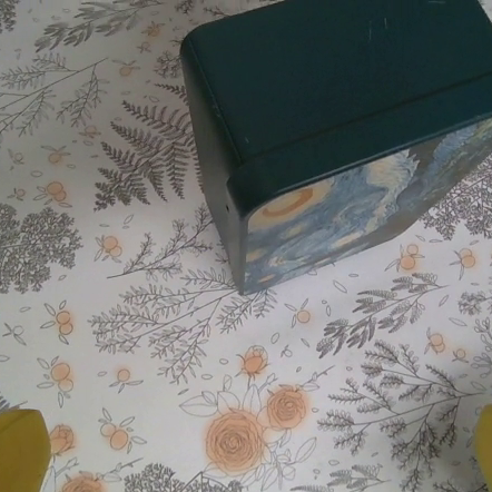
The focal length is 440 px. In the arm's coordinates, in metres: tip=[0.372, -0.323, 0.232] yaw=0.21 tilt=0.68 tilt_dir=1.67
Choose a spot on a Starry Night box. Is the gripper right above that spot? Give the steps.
Starry Night box: pixel (343, 114)
Going straight down, the gripper lands at: (235, 387)
Gap right in the picture ≈ 0.034 m
Gap up in the picture ≈ 0.100 m
Picture right, in the arm's axes = (cos(yaw), sin(yaw)) = (cos(0.21), sin(0.21)) = (0.978, 0.208)
Picture up, in the arm's axes = (-sin(yaw), cos(yaw)) = (-0.208, 0.978)
Move = gap right × picture right + gap up × picture up = 0.034 × (0.978, 0.208) + 0.100 × (-0.208, 0.978) = (0.012, 0.105) m
New position = tip + move = (0.372, -0.323) + (0.012, 0.105) = (0.384, -0.218) m
Distance to move = √(0.012² + 0.105²) = 0.106 m
Lined up (within 0.02 m)? 0.106 ≥ 0.02, so no
